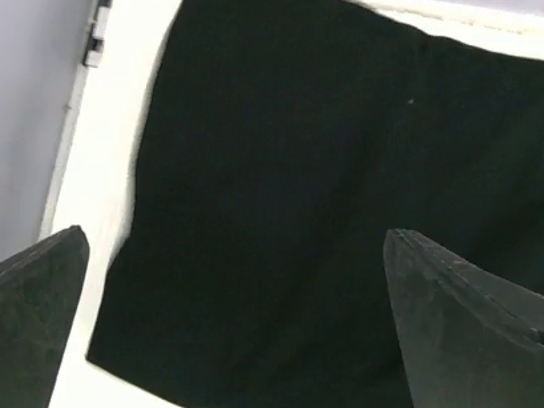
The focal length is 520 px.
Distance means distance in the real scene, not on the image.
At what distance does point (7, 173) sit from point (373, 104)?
218 millimetres

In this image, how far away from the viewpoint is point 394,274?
0.144m

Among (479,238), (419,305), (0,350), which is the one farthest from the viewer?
(479,238)

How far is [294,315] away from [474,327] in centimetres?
20.2

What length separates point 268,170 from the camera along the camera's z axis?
0.296m

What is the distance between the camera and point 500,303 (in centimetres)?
9.2

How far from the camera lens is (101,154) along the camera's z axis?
0.307 meters

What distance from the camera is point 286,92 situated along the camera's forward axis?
0.297 m

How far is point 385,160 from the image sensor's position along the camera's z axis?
0.964 ft

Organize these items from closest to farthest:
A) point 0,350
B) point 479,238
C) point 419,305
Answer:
point 0,350 < point 419,305 < point 479,238

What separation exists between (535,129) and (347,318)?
0.492 ft

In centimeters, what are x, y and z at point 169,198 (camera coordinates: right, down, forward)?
(-5.9, -0.3, 29.8)

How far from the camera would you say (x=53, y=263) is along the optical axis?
0.124 m

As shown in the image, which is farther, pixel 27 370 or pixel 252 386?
pixel 252 386

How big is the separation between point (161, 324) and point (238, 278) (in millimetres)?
51

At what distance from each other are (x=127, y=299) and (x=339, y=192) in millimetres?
135

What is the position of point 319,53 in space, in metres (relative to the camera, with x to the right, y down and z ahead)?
(0.027, -0.086, 0.296)

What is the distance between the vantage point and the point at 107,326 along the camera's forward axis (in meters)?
0.298

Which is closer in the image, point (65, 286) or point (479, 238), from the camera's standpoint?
point (65, 286)

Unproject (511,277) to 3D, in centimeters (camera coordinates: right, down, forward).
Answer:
(13.1, 4.0, 28.8)

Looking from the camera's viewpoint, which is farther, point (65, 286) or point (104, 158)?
point (104, 158)

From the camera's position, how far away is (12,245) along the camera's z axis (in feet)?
1.032

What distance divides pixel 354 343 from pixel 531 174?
0.444ft
